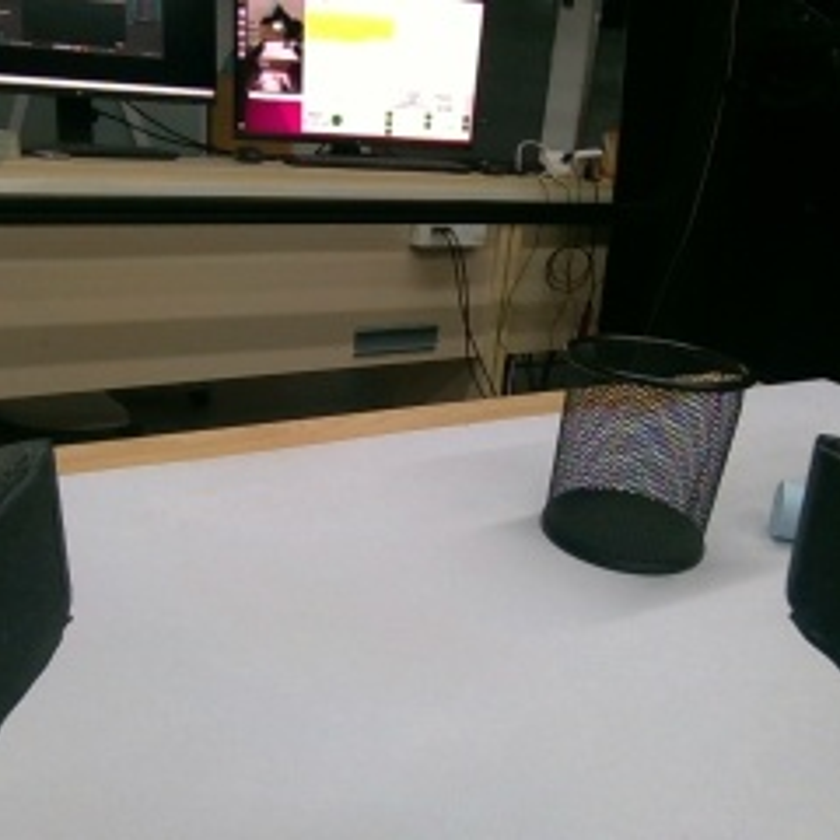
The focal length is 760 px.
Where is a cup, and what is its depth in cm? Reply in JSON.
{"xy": [656, 393], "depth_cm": 33.3}
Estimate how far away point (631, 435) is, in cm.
34.5
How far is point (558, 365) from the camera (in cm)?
200.8
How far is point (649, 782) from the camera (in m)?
0.24
